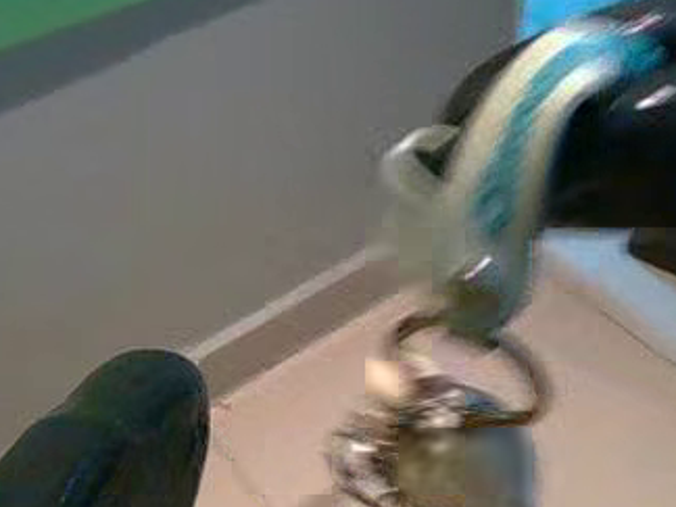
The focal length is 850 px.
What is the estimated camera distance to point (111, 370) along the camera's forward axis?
3.84 inches

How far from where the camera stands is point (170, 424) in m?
0.087

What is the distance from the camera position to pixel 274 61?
94.1 centimetres

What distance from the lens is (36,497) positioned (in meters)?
0.068

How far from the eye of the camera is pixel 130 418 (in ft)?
0.267

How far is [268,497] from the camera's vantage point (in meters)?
1.010

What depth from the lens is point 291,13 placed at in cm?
92.1

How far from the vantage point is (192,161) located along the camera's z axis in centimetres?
94.3

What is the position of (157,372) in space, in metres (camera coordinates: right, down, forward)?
(-0.020, 0.014, 0.096)

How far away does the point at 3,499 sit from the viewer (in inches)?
2.70
